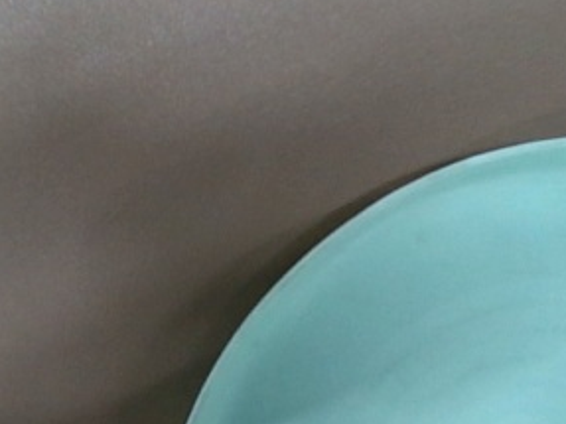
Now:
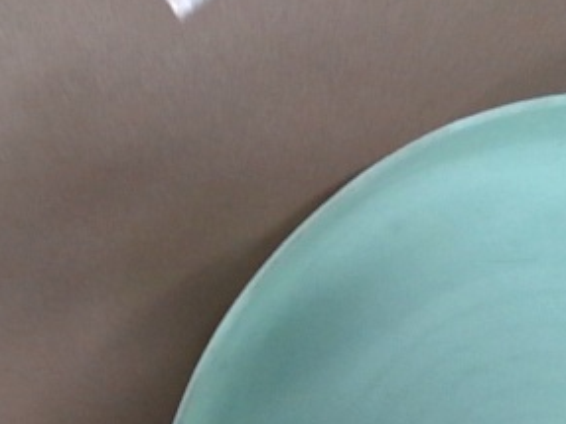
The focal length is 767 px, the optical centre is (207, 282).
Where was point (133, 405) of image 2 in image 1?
[175, 346]
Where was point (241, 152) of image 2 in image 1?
[313, 114]
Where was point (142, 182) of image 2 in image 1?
[214, 131]
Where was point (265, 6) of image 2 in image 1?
out of view
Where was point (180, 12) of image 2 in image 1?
out of view
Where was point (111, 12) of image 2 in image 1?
out of view
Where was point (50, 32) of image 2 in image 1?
out of view
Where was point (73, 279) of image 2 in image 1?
[135, 218]
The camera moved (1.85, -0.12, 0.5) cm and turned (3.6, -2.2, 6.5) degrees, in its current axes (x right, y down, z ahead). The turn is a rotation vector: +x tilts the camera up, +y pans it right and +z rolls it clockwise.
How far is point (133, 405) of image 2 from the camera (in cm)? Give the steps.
In image 1: (175, 346)
Lens distortion: small
With the camera's turn undone = (175, 346) rotated by (-3.6, 2.2, -6.5) degrees = (215, 396)
Parallax in x = 215 − 133 = 82 px
Pixels from centre = 215 − 207 = 8 px
Depth = (focal length × move right − pixels from centre × move ahead) / parallax = (767 × 1.85 − 8 × 0.5) / 82 = (1418.95 − 4) / 82 = 1414.95 / 82 = 17.3 cm
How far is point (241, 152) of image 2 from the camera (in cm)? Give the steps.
In image 1: (313, 114)
Lens distortion: small
With the camera's turn undone = (313, 114) rotated by (-3.6, 2.2, -6.5) degrees = (325, 151)
Parallax in x = 325 − 241 = 84 px
Pixels from centre = 325 − 207 = 118 px
Depth = (focal length × move right − pixels from centre × move ahead) / parallax = (767 × 1.85 − 118 × 0.5) / 84 = (1418.95 − 59) / 84 = 1359.95 / 84 = 16.2 cm
